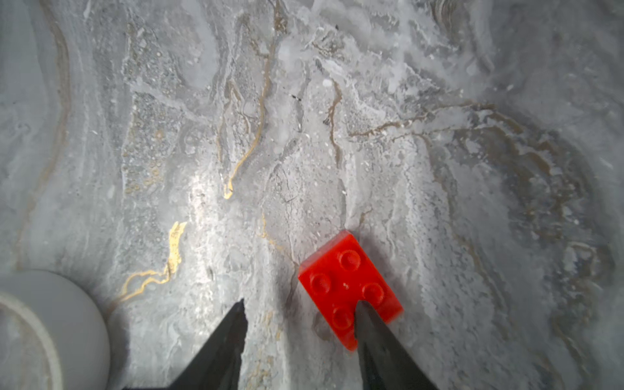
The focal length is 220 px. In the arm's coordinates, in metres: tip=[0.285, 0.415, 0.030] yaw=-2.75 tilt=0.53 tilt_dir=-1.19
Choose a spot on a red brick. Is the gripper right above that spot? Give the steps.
Red brick: at (348, 287)
Spot straight below the gripper: (303, 295)
Error right in the picture ≈ 0.020 m
Error up in the picture ≈ 0.010 m
Picture right, in the arm's axes = (cos(yaw), sin(yaw)) = (cos(-2.75), sin(-2.75)) = (-0.924, -0.382)
Picture up, in the arm's axes = (-sin(yaw), cos(yaw)) = (0.382, -0.924)
Move = error right × picture right + error up × picture up = 0.020 × (-0.924, -0.382) + 0.010 × (0.382, -0.924) = (-0.015, -0.017) m
Target = tip + move = (0.285, 0.415) + (-0.015, -0.017) = (0.270, 0.398) m
Distance to move = √((-0.015)² + (-0.017)²) = 0.023 m
Lined up (within 0.02 m)? 0.023 ≥ 0.02, so no
